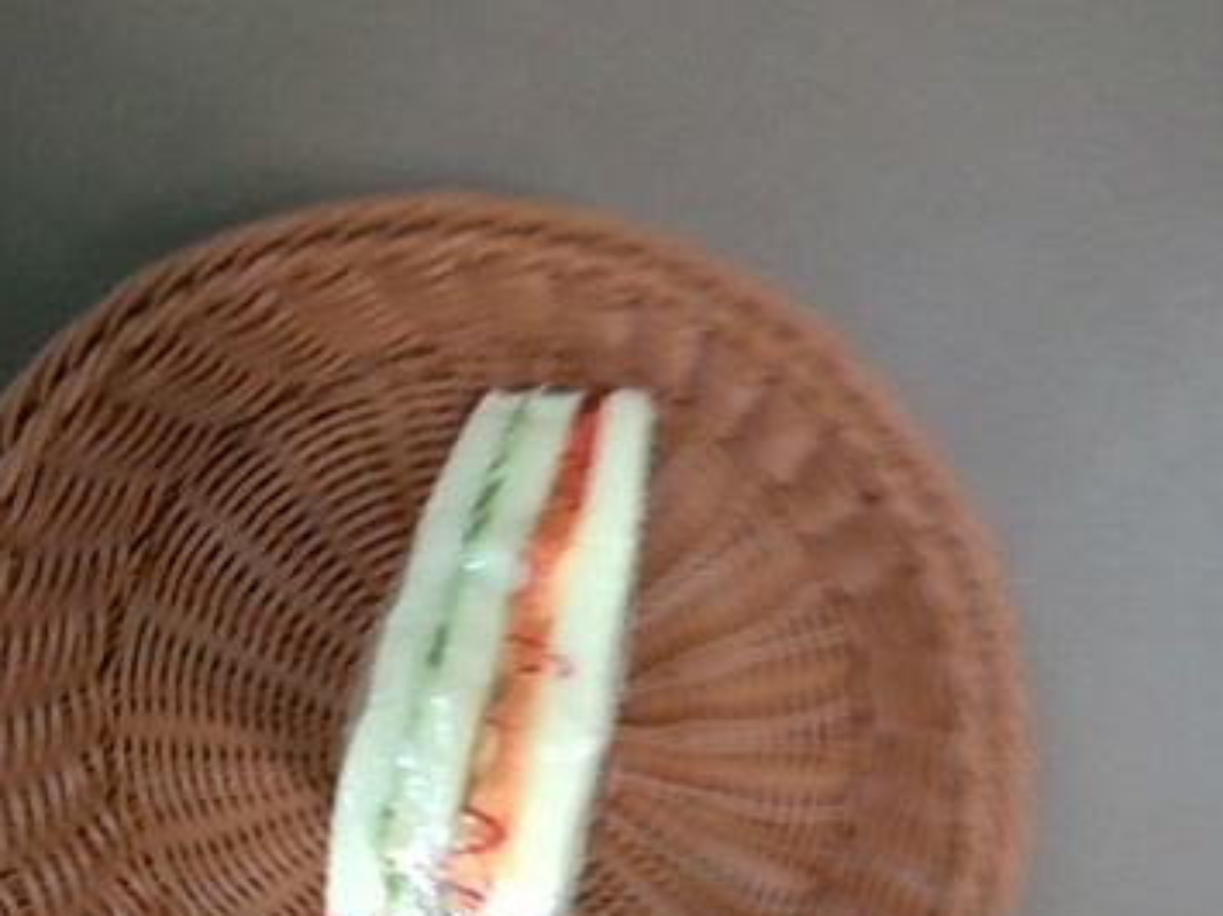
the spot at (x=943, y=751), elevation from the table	3.6cm.
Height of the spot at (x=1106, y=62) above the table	0.0cm.
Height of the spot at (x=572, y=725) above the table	8.1cm.
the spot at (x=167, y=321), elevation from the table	4.6cm.
